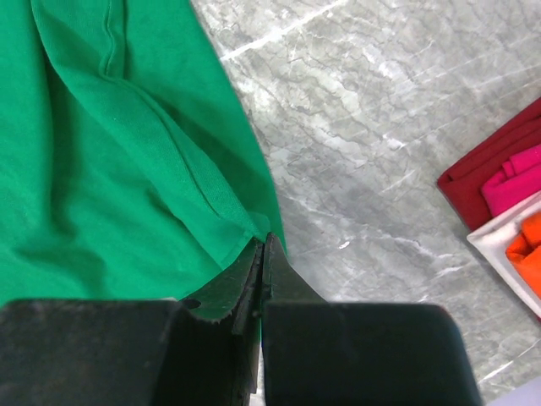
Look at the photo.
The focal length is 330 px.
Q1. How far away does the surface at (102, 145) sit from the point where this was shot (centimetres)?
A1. 21.1 centimetres.

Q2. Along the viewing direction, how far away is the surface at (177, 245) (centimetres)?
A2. 23.5 centimetres.

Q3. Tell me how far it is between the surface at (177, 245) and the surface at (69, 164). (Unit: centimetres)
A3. 8.7 centimetres.

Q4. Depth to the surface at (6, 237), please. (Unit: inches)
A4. 8.1 inches.

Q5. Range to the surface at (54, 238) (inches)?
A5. 8.6 inches.

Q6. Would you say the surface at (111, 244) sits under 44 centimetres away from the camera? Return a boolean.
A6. True

